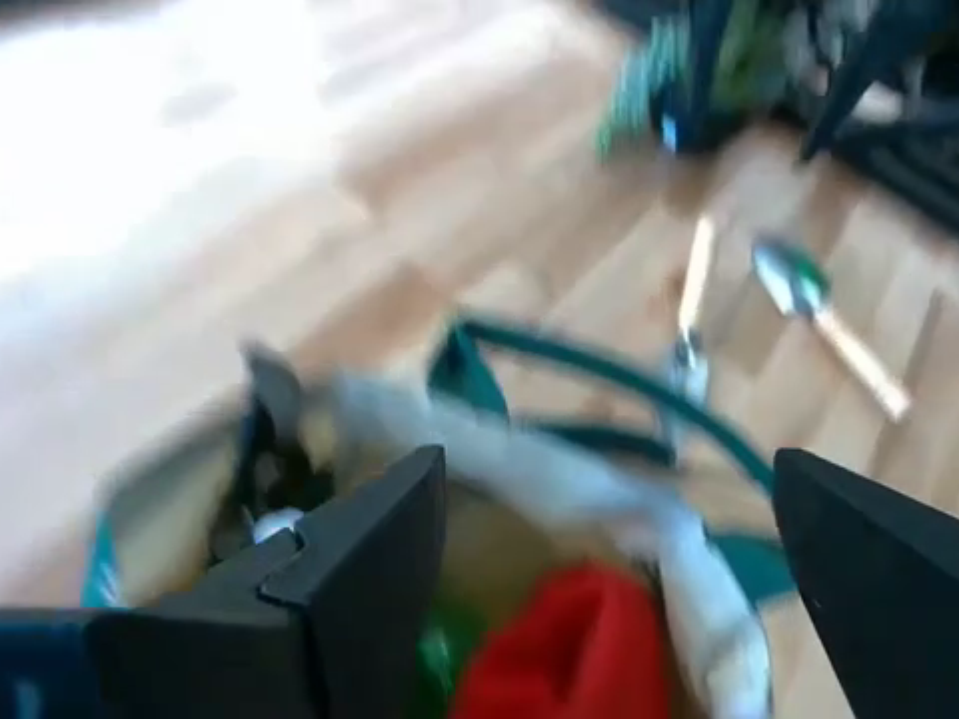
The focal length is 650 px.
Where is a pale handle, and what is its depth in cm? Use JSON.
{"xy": [856, 352], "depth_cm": 46.1}
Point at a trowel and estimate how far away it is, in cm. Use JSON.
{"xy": [786, 268], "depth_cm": 50.3}
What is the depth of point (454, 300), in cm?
40.7
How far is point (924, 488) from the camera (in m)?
0.431
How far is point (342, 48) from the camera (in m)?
0.517
